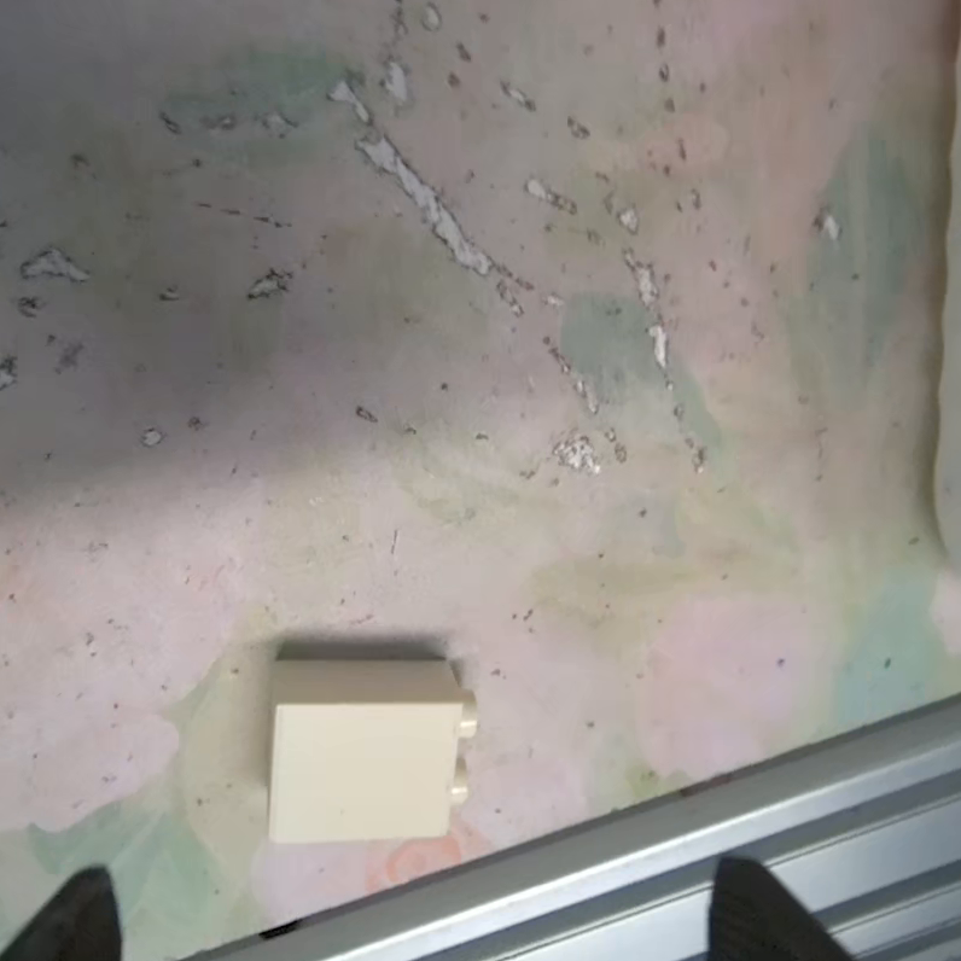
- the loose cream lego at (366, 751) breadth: 38 millimeters
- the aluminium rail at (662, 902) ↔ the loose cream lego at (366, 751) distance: 101 millimeters
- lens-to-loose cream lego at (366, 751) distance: 165 millimeters
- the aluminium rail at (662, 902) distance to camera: 210 millimeters
